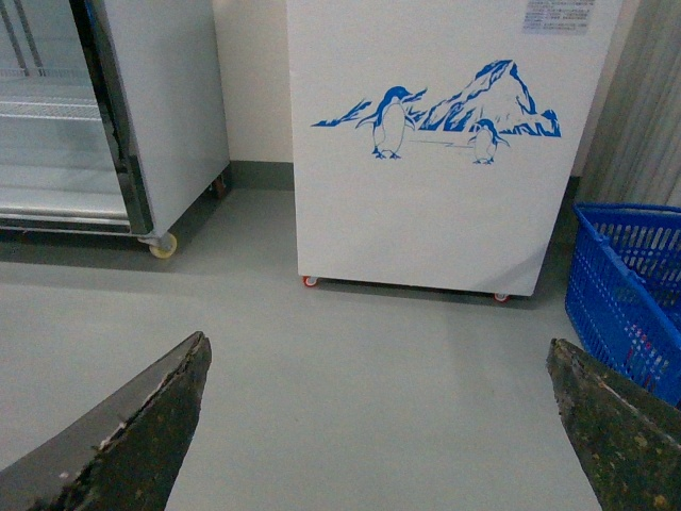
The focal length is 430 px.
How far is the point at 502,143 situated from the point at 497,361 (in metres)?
0.402

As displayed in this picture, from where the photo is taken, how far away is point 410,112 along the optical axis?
72.7 cm

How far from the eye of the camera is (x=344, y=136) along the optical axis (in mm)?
766

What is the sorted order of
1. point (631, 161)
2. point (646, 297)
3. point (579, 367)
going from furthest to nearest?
point (631, 161), point (646, 297), point (579, 367)

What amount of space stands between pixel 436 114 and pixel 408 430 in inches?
20.79

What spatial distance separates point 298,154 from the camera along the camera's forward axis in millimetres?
796

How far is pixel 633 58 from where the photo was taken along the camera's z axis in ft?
3.110

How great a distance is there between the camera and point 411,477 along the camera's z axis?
24.71 inches

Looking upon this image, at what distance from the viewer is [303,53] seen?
2.302ft

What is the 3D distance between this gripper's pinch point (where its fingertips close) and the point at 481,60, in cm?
69.4

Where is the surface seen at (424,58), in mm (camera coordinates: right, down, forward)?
(134, -326, 678)

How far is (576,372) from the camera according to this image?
0.089 meters

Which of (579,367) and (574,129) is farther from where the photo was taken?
(574,129)

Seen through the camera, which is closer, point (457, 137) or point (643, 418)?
point (643, 418)

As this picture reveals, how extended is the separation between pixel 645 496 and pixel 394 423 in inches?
26.09

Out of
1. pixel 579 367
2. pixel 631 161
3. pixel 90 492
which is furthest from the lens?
pixel 631 161

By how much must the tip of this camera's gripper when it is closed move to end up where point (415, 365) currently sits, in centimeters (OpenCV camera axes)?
(13.1, 17.3, 69.0)

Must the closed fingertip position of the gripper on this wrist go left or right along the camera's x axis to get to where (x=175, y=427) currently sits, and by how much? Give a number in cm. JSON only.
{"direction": "left", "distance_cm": 4.2}

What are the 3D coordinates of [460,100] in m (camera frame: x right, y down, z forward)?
(0.200, -0.268, 0.705)

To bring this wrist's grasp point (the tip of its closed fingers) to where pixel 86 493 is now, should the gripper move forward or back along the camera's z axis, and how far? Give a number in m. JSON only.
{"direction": "back", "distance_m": 0.042}

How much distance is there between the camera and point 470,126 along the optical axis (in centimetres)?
72.5

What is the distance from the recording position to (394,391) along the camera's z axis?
0.748m

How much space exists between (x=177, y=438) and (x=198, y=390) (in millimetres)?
12

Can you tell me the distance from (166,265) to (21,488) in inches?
41.33

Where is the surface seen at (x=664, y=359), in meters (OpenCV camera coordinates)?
(0.464, 0.140, 0.602)

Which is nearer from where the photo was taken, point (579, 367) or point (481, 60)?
point (579, 367)

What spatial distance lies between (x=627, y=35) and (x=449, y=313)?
2.502ft
